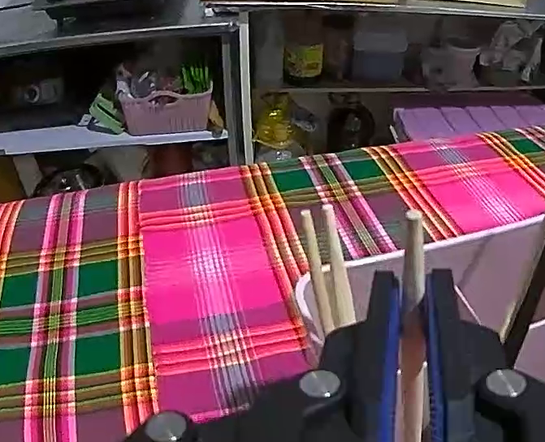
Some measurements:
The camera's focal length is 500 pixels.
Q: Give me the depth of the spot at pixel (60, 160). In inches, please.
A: approx. 53.5 inches
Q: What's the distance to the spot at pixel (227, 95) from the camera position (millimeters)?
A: approx. 1112 millimeters
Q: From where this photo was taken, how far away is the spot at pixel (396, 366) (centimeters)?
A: approx. 8.8 centimeters
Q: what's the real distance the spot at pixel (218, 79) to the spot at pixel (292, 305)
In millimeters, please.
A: approx. 869 millimeters
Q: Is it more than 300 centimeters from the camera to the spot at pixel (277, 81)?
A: no
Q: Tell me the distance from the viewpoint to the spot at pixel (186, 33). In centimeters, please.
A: approx. 98.7 centimeters
